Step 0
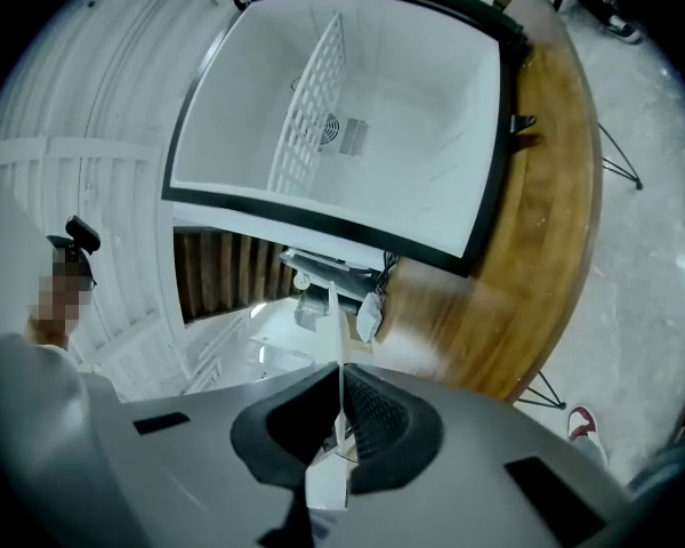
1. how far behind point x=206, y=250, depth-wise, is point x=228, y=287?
1.4 ft
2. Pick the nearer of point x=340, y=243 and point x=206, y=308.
point x=340, y=243
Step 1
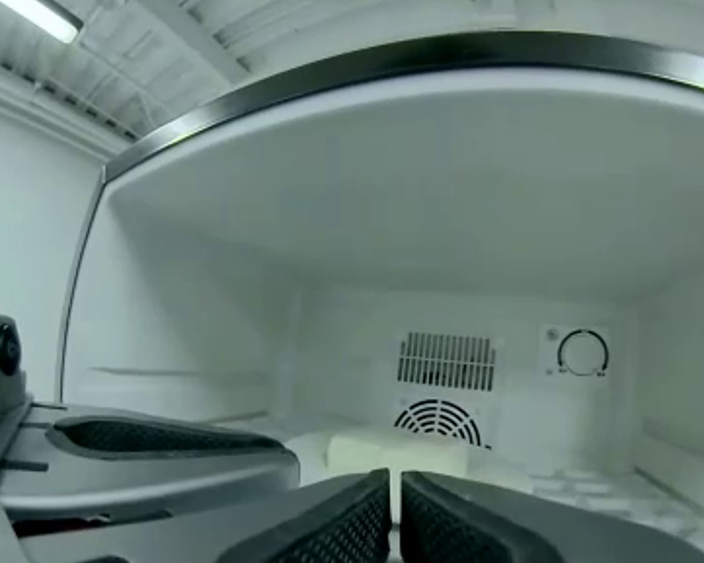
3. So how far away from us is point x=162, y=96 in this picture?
8.6 ft
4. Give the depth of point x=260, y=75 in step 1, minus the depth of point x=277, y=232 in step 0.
2.5 ft
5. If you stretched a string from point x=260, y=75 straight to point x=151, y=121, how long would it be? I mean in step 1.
5.8 ft
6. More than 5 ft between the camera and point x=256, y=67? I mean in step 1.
yes
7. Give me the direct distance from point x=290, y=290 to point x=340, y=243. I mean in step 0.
9.1 ft
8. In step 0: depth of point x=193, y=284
7.2 ft
